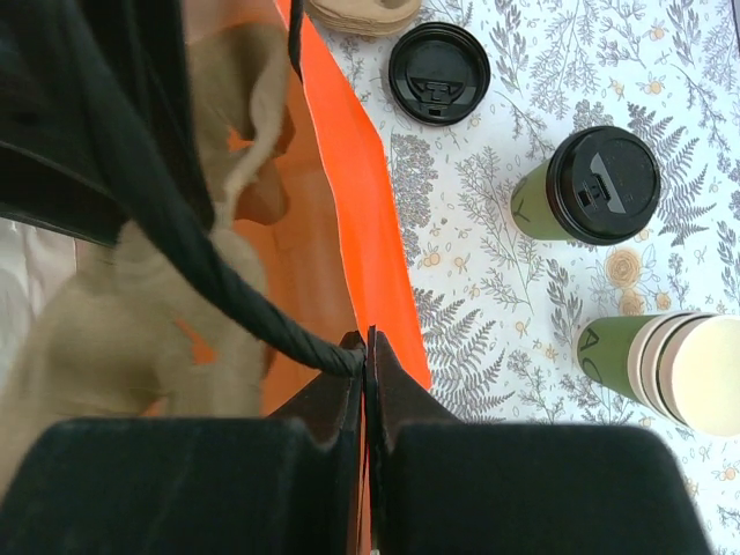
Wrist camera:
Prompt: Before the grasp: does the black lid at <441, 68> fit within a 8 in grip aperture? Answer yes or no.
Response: yes

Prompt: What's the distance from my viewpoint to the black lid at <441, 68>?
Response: 420 mm

